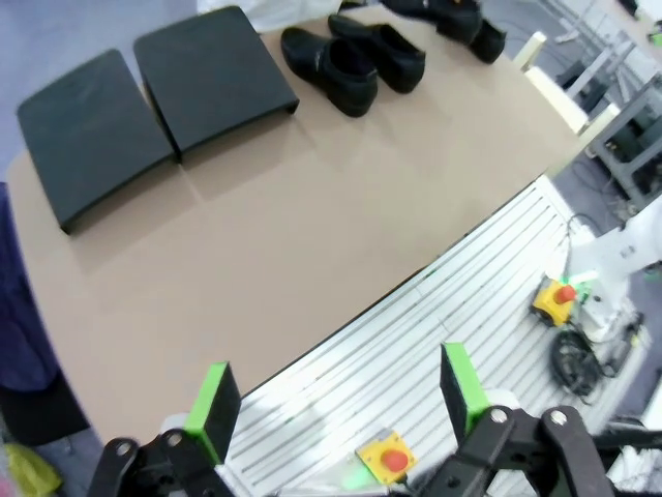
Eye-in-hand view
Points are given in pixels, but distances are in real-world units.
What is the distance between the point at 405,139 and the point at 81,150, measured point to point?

Going straight from the point at 405,139 to the point at 81,150 covers 56.5 cm.

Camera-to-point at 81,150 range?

The point at 81,150 sits 46.6 cm from the camera.

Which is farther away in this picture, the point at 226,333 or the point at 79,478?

Checking the point at 226,333 against the point at 79,478, the farther from the camera turns out to be the point at 79,478.

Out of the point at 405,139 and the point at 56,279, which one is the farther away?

Comparing the point at 405,139 with the point at 56,279, the object at greater depth is the point at 405,139.

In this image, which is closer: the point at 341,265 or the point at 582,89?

Depth-wise, of the point at 341,265 and the point at 582,89, the nearer is the point at 341,265.

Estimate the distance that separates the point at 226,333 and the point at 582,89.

The Euclidean distance from the point at 226,333 to the point at 582,89 measures 272.3 cm.

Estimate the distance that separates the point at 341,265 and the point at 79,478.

The direct distance between the point at 341,265 and the point at 79,478 works out to 144.2 cm.

